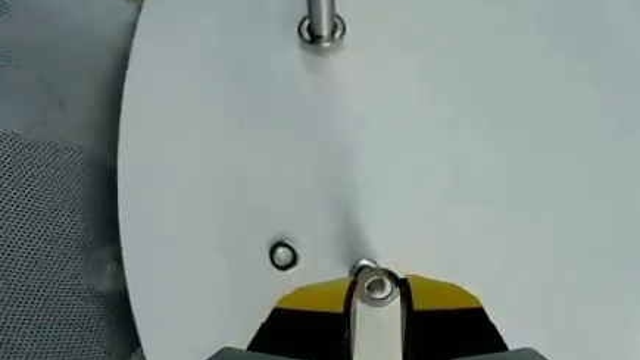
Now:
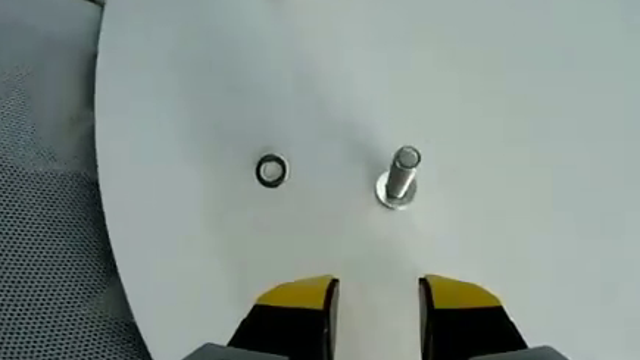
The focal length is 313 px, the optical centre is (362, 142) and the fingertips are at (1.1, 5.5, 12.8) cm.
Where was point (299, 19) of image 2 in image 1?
[334, 105]
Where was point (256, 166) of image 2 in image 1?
[270, 250]
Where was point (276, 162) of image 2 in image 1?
[288, 249]
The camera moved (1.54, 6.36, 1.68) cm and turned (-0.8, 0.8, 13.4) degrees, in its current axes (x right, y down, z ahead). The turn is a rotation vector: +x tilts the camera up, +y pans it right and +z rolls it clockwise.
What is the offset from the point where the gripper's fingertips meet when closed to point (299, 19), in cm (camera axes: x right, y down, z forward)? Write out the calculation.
Match in image 1: (334, 105)
Lens distortion: too large to triangulate
Depth ≈ 20.6 cm
Right of the camera ≈ -4.5 cm
Down from the camera ≈ -8.7 cm
From the fingertips = (right, down, depth) − fingertips = (-4.5, -8.7, 20.6) − (1.1, 5.5, 12.8) = (-5.6, -14.2, 7.8) cm
If I closed now, would that point be between the fingertips? no
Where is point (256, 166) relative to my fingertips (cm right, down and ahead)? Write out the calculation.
Match in image 1: (270, 250)
Lens distortion: too large to triangulate
Depth ≈ 16.8 cm
Right of the camera ≈ -6.0 cm
Down from the camera ≈ 1.4 cm
From the fingertips = (right, down, depth) − fingertips = (-6.0, 1.4, 16.8) − (1.1, 5.5, 12.8) = (-7.1, -4.1, 4.0) cm
If I closed now, would that point be between the fingertips? no
